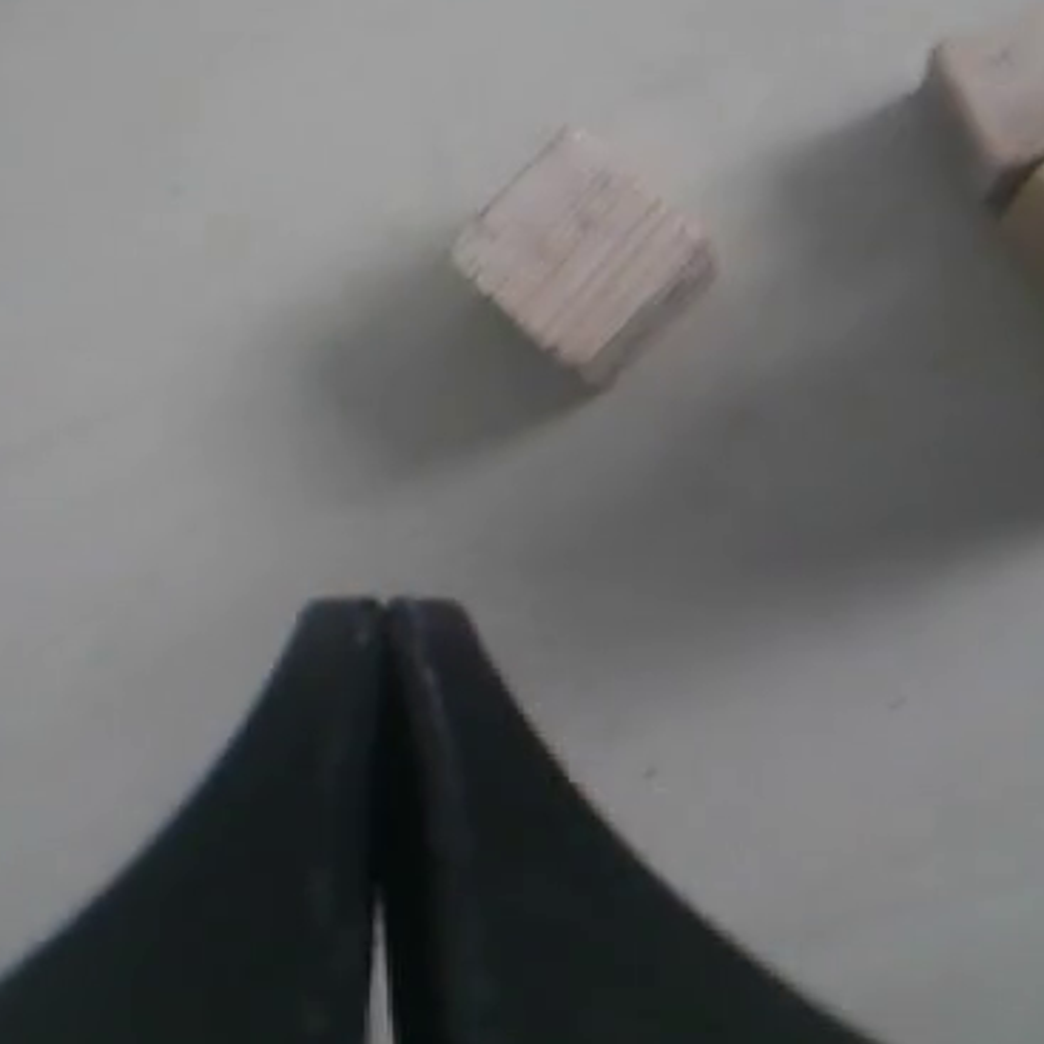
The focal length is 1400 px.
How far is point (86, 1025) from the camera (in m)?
0.06
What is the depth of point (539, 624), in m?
0.40
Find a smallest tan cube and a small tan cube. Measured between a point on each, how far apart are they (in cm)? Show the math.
Smallest tan cube: pixel (578, 251), depth: about 36.2 cm
Small tan cube: pixel (1034, 81), depth: about 34.6 cm
Offset across the image: about 11.6 cm
Depth offset = 36.2 - 34.6 = 1.6 cm
Distance = sqrt(offset across the image^2 + depth offset^2) = sqrt(11.6^2 + 1.6^2) = 11.7 cm
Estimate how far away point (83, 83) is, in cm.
46.7
